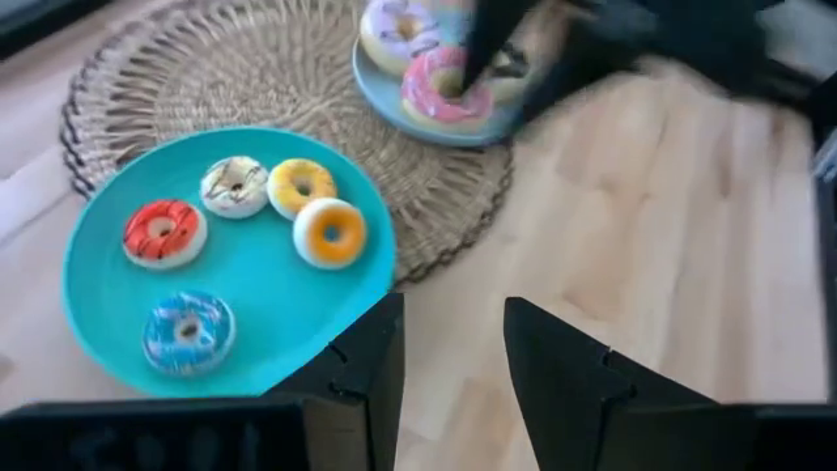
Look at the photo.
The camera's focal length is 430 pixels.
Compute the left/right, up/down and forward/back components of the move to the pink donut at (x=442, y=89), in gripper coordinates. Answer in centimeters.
0.7 right, 5.3 up, 30.6 forward
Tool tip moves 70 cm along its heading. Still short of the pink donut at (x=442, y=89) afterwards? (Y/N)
N
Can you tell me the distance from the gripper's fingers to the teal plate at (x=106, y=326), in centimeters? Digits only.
24.4
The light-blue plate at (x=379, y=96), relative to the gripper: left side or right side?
left
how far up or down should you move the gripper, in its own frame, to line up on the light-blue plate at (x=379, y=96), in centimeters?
4.7 up
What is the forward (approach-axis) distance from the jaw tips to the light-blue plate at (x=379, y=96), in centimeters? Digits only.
30.6
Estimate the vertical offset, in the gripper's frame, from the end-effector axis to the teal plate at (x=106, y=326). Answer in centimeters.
7.8 down
